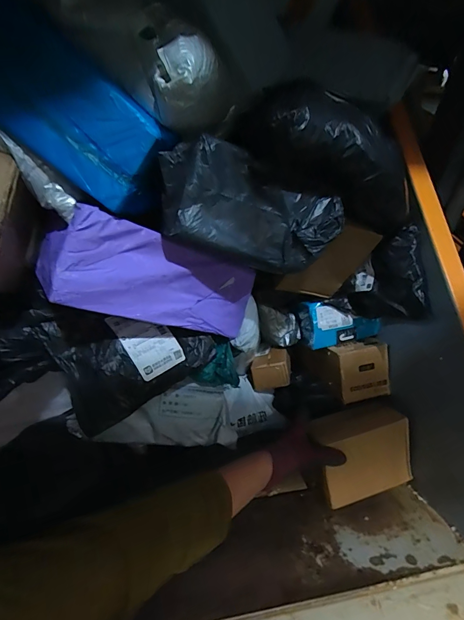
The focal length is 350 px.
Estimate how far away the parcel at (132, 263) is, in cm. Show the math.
Edges: (41, 245), (249, 298)
Physical size ≈ 31.4 cm
Apparent size = sqrt((249 - 41)^2 + (298 - 245)^2) = 215 px
Distance = focal length * physical size / apparent size = 350 * 31.4 / 215 = 51.1 cm
